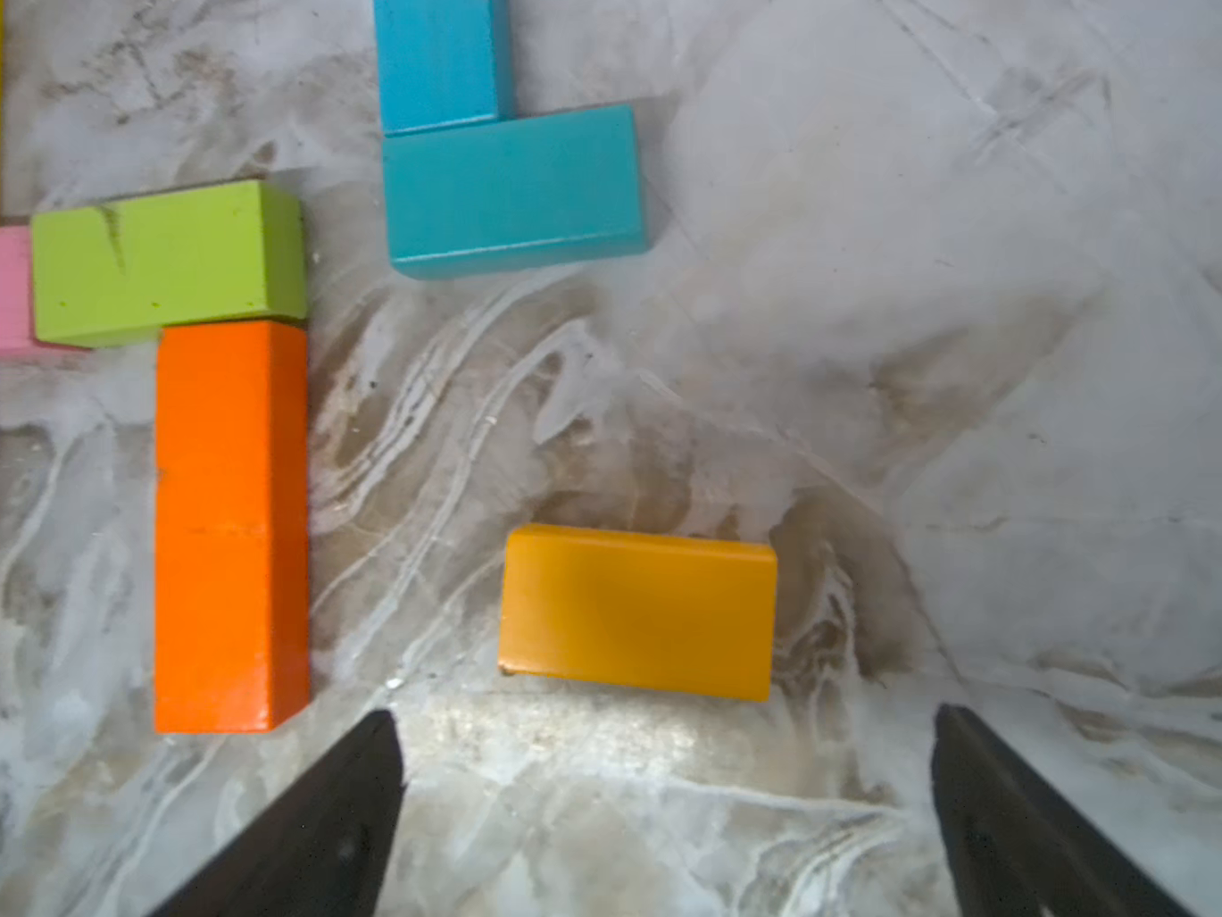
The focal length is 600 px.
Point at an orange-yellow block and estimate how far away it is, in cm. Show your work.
Location: (626, 609)
Edge pixels: (504, 599), (773, 624)
Apparent size = sqrt((773 - 504)^2 + (624 - 599)^2) = 270 px
Actual size ≈ 5.9 cm
Depth = focal length * actual size / apparent size = 600 * 5.9 / 270 = 13.1 cm
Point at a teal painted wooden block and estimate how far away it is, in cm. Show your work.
Location: (525, 192)
Edge pixels: (387, 211), (639, 178)
Apparent size = sqrt((639 - 387)^2 + (211 - 178)^2) = 254 px
Actual size ≈ 5.9 cm
Depth = focal length * actual size / apparent size = 600 * 5.9 / 254 = 13.9 cm
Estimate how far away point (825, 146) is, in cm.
14.7
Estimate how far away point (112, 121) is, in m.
0.162
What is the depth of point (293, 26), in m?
0.160
